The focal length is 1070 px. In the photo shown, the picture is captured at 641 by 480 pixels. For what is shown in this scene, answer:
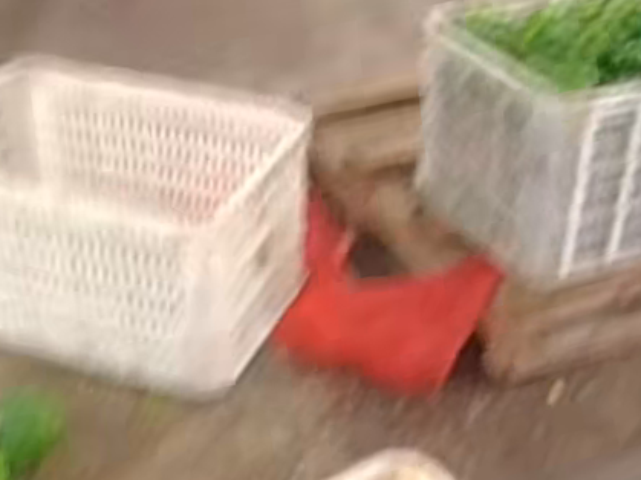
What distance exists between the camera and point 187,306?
1.398 metres

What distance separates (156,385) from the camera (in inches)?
56.89

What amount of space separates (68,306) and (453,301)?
1.730 feet

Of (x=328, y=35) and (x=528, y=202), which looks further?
(x=328, y=35)

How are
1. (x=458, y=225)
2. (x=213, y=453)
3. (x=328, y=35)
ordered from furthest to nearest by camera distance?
(x=328, y=35), (x=458, y=225), (x=213, y=453)

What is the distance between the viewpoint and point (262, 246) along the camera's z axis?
147.4 cm

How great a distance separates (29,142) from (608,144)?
0.855m

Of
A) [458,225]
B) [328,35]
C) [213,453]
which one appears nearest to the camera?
[213,453]

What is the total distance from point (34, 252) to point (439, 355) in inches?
22.09

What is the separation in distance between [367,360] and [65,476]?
45.1cm

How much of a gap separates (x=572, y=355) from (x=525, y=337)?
75 mm

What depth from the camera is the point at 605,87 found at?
4.380ft

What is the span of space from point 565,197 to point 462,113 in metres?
0.190

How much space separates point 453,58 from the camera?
1463 millimetres

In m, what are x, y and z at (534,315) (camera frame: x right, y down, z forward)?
(0.290, 0.102, 1.437)

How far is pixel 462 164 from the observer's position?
59.02 inches

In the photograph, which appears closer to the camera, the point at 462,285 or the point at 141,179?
the point at 462,285

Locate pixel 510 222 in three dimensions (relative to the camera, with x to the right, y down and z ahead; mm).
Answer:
(255, -24, 1433)

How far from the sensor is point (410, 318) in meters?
1.528

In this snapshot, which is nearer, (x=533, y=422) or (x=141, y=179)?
(x=533, y=422)

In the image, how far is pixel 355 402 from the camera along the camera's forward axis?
1465mm

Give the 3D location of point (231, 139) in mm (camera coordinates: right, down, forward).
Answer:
(-134, -152, 1637)

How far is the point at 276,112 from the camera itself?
63.64 inches
